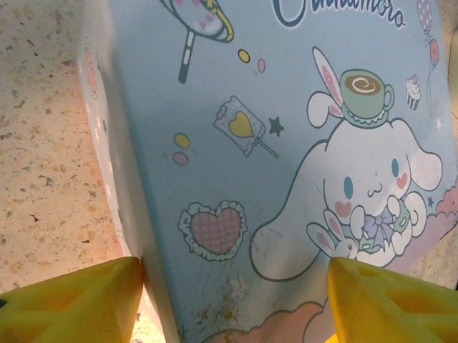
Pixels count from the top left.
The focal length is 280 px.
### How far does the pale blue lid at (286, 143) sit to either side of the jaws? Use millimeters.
For the pale blue lid at (286, 143): 16 millimeters right.

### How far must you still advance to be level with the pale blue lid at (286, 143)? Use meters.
It's 0.011 meters.

